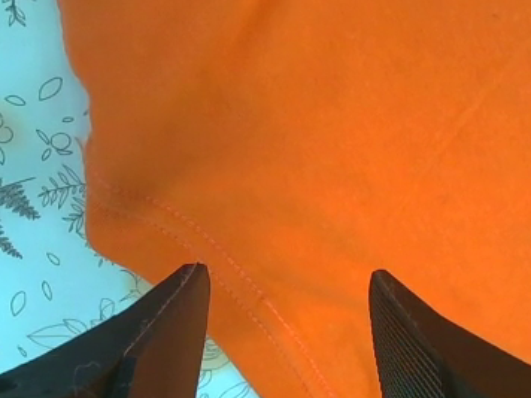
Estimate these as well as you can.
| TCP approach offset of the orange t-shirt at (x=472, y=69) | 9.1 cm |
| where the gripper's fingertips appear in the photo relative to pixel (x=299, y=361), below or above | above |
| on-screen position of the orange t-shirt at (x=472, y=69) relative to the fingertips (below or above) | above |
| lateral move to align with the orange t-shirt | right: 6.6 cm |
